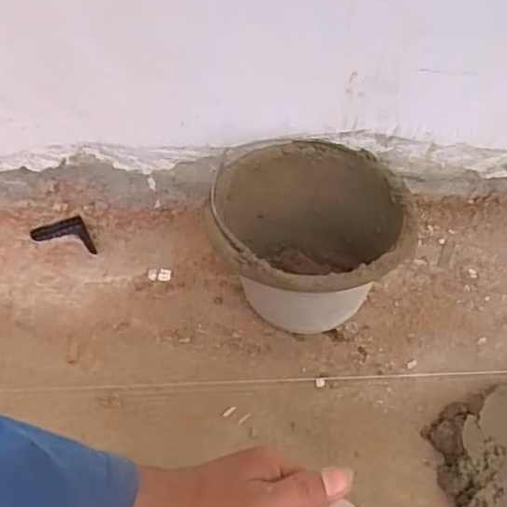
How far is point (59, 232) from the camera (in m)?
0.894
